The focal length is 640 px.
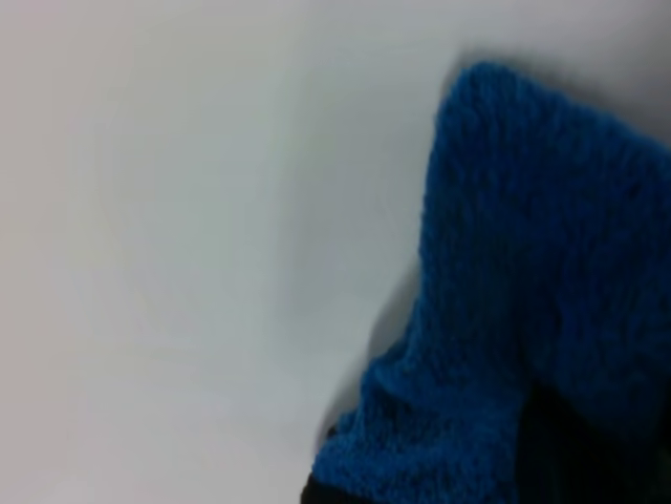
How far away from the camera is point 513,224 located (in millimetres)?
124

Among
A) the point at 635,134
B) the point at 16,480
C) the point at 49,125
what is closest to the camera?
the point at 635,134

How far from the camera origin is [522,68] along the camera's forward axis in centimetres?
11.2

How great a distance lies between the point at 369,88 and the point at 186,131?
0.124 ft

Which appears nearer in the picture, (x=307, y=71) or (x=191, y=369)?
(x=307, y=71)

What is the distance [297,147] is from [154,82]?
30 mm

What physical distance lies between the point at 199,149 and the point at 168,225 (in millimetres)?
19

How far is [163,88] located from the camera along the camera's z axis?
12.5 cm

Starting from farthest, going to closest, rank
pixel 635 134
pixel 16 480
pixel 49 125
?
pixel 16 480 → pixel 49 125 → pixel 635 134

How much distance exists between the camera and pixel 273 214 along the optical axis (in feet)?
0.43

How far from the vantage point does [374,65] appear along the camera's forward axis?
0.380 ft

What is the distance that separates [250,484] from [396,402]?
0.05 m

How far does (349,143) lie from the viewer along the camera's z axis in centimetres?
12.3

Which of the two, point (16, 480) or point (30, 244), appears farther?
point (16, 480)

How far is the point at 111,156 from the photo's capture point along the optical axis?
0.438ft

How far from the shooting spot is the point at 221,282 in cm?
14.2

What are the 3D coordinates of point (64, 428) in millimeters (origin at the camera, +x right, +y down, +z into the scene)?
(-71, 46, 172)

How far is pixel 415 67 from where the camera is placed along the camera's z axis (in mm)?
115

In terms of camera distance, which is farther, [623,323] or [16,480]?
[16,480]

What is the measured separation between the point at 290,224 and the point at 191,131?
1.07 inches

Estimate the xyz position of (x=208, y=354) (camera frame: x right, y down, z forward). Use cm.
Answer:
(-2.9, 2.3, 15.2)

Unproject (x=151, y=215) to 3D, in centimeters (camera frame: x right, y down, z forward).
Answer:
(-3.8, -0.9, 13.8)

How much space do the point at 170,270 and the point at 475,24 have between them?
8.1 centimetres
